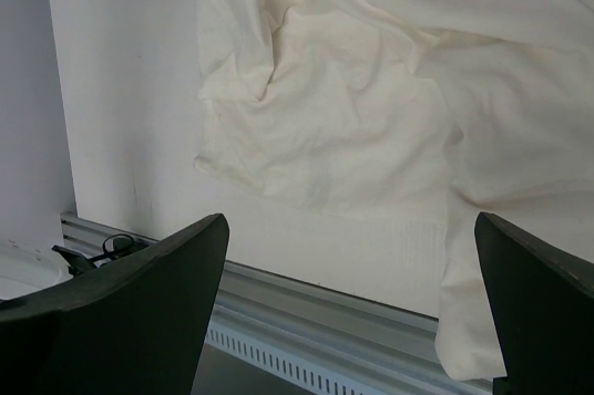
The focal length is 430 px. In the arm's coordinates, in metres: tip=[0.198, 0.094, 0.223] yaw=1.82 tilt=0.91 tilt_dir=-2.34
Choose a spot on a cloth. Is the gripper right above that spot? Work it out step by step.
Cloth: pixel (395, 73)
Where the gripper would land: (510, 161)
Offset right in the picture ~ -0.098 m
Offset up in the picture ~ 0.068 m
Picture right, in the arm's axes = (cos(yaw), sin(yaw)) = (cos(1.82), sin(1.82)) = (-0.247, 0.969)
Picture up, in the arm's axes = (-sin(yaw), cos(yaw)) = (-0.969, -0.247)
Move = offset right * picture right + offset up * picture up = -0.098 * (-0.247, 0.969) + 0.068 * (-0.969, -0.247) = (-0.042, -0.112) m
New position = tip + move = (0.198, 0.094) + (-0.042, -0.112) = (0.156, -0.018) m
Distance to move = sqrt((-0.042)**2 + (-0.112)**2) = 0.120 m
Lined up (within 0.02 m)? 0.120 >= 0.02, so no
